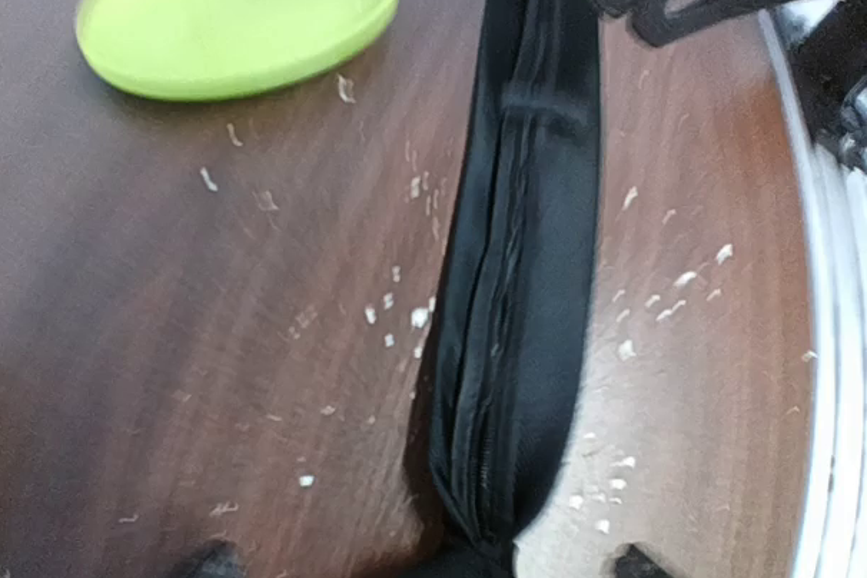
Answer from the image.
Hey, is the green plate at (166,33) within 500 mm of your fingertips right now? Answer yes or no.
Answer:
yes
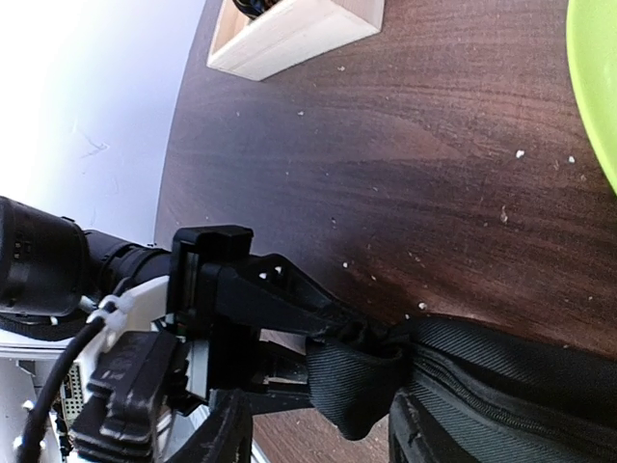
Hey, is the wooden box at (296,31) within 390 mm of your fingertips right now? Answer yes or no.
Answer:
yes
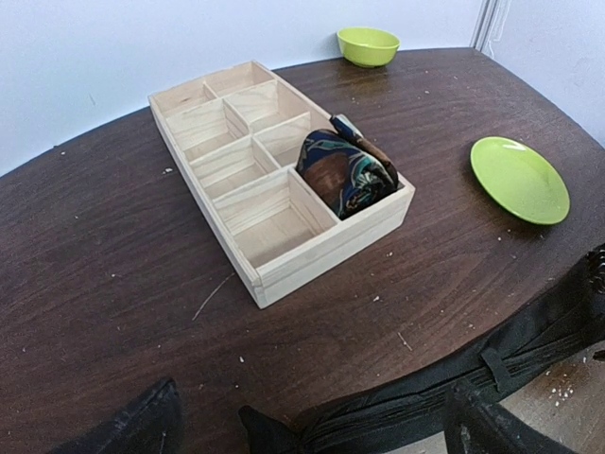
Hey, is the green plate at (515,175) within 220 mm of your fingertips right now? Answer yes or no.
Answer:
no
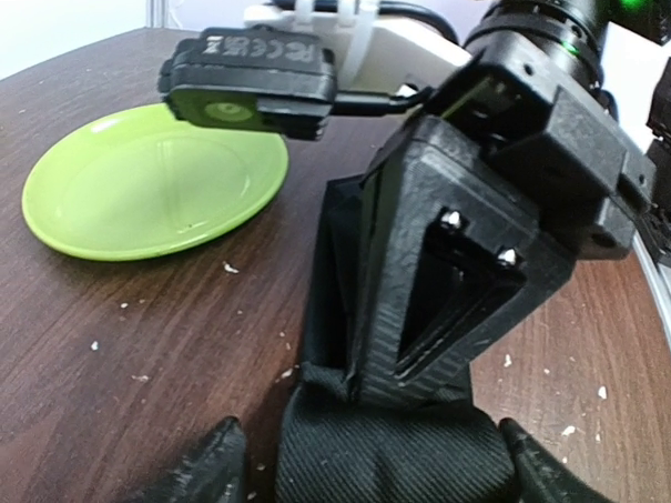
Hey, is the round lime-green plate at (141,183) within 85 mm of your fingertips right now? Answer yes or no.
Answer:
no
